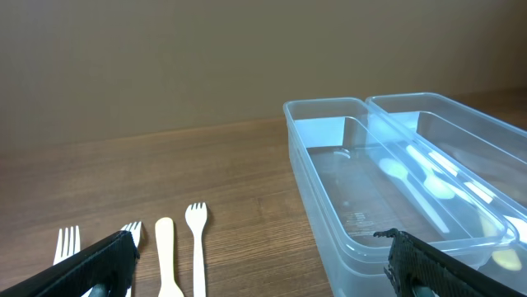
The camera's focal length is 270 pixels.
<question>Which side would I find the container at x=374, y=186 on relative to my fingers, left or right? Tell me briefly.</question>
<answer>Going by the photo, right.</answer>
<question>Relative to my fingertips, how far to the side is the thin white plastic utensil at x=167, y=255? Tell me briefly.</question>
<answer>Maybe 109 millimeters to the left.</answer>
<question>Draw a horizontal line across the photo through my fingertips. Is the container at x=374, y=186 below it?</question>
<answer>No.</answer>
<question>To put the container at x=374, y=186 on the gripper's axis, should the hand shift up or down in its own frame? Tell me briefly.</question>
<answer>Move the gripper down.</answer>
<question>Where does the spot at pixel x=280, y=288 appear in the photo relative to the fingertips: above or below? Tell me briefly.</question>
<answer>In the photo, the spot at pixel x=280, y=288 is below the fingertips.</answer>
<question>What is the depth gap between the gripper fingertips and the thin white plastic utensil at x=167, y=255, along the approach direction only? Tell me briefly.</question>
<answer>Roughly 147 millimeters ahead of the tips.</answer>
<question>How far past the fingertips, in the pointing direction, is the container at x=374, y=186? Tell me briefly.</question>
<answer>260 millimeters in the pointing direction.</answer>
